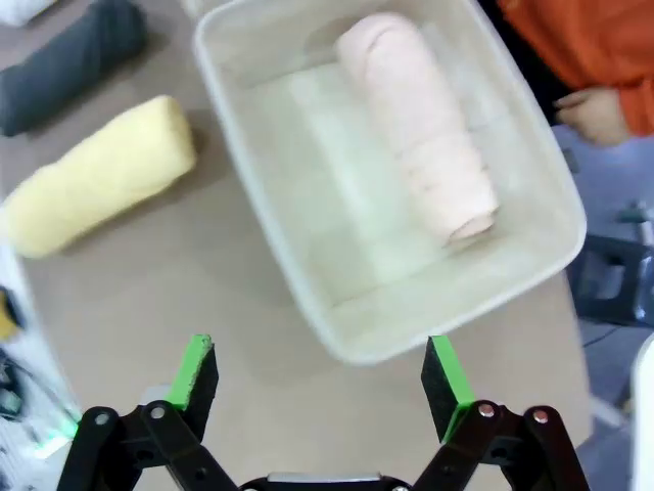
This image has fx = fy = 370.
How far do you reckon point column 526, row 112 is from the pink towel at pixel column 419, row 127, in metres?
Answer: 0.089 metres
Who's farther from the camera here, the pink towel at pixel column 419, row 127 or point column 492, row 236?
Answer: point column 492, row 236
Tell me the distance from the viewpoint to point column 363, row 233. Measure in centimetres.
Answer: 35.5 centimetres
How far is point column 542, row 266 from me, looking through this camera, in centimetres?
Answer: 24.9 centimetres
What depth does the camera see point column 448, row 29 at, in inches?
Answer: 11.0 inches
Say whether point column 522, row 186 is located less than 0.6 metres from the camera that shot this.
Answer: yes
